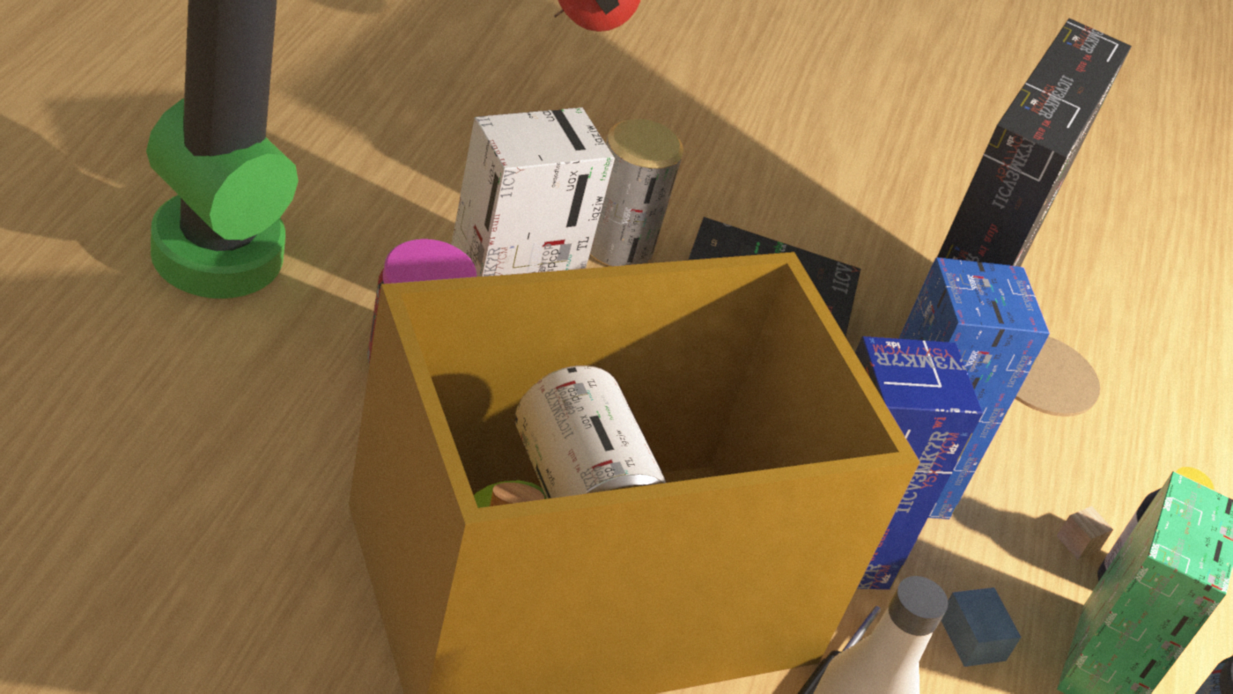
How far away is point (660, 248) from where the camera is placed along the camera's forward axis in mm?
1479

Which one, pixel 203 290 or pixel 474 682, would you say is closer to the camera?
pixel 474 682

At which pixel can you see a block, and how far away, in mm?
(979, 627), 1193 mm

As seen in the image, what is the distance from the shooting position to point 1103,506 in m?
1.357

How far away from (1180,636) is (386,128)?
32.62 inches

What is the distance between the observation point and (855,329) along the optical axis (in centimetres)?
145.4

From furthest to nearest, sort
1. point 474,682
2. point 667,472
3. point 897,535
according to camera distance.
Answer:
point 667,472 → point 897,535 → point 474,682

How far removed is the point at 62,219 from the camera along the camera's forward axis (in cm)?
134.3

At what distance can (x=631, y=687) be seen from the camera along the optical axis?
111.0cm

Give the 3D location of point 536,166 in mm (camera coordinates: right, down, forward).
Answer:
(-61, -138, 1243)

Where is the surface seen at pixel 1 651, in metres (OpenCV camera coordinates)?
(-0.395, 0.195, 1.046)

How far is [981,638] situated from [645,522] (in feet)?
1.128

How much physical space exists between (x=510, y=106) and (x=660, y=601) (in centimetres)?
68.7

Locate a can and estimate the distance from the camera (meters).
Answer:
[636, 191], 1.382 meters

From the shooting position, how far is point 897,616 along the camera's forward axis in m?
0.932

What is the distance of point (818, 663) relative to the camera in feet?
3.860

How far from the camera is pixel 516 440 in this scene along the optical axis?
3.891ft

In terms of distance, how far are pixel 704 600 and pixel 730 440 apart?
0.218 meters

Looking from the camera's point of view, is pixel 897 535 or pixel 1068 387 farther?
pixel 1068 387
